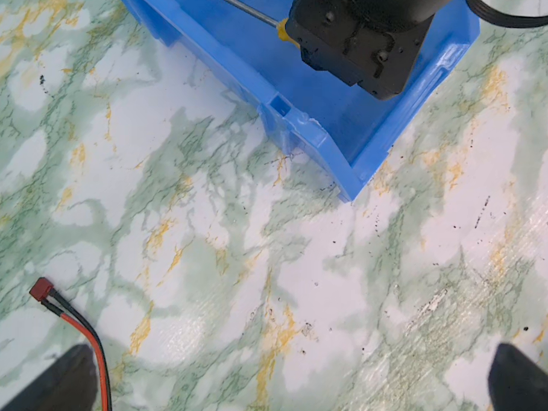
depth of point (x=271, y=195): 33 centimeters.
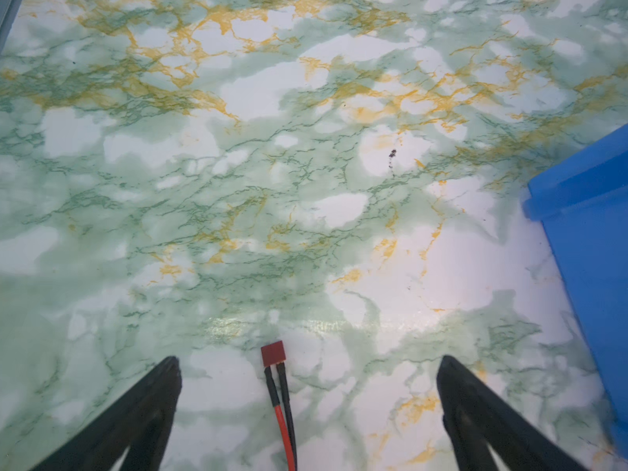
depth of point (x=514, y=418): 7 centimeters.
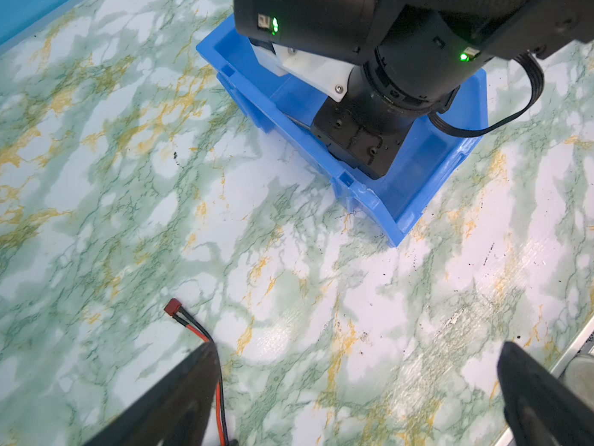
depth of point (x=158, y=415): 8 centimeters.
